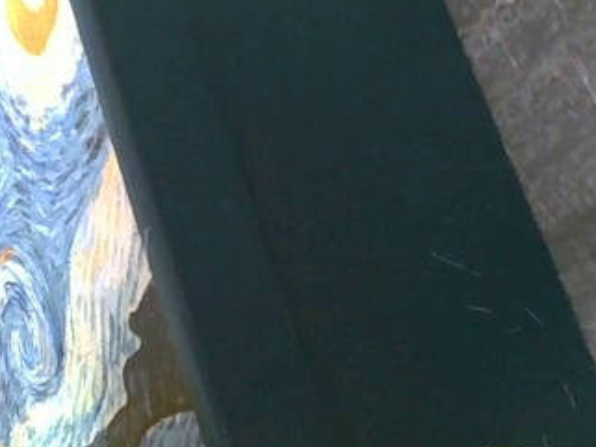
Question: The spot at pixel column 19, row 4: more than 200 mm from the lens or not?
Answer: no

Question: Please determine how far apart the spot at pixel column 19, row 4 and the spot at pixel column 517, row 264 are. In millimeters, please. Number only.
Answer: 87

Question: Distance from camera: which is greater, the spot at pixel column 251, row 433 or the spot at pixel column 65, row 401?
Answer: spot at pixel column 65, row 401

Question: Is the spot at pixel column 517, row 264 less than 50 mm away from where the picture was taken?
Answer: no

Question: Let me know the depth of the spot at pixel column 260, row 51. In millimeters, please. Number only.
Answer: 100

